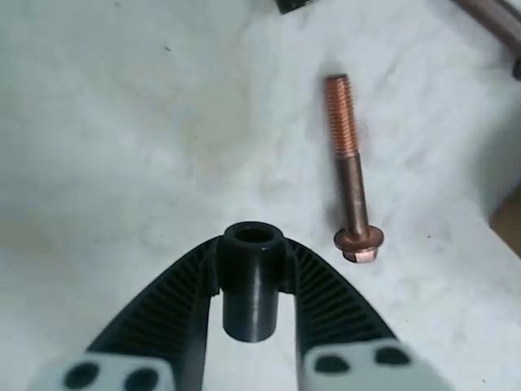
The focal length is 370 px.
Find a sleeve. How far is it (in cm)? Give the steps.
Location: (253, 297)
Opposite edges: (253, 221), (258, 342)
Span in the image = sqrt((258 - 253)^2 + (342 - 221)^2) = 121 px
Actual span: about 4.2 cm
Distance = focal length * actual span / span in the image = 370 * 4.2 / 121 = 12.8 cm
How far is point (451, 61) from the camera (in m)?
0.129
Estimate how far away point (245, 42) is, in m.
0.130
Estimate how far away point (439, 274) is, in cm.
16.7
